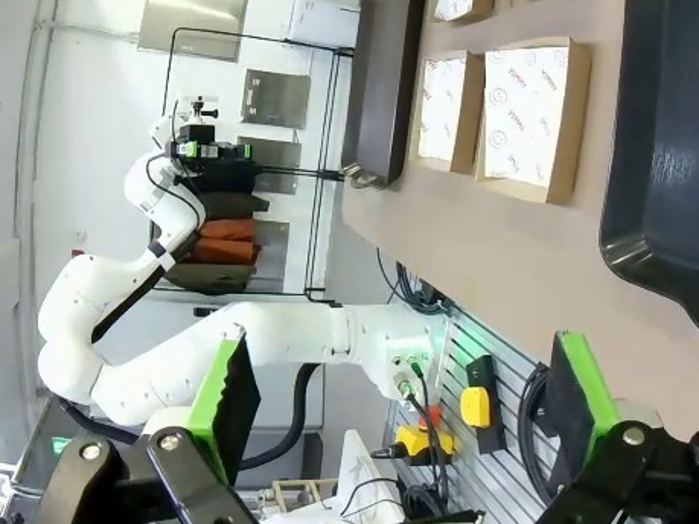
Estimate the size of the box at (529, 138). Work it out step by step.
Physical size ≈ 15.3 cm
Endpoints: (523, 199), (541, 40)
Apparent size = sqrt((541 - 523)^2 + (199 - 40)^2) = 160 px
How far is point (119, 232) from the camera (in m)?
3.916
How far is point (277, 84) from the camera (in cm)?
426.7
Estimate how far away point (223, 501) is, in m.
0.077
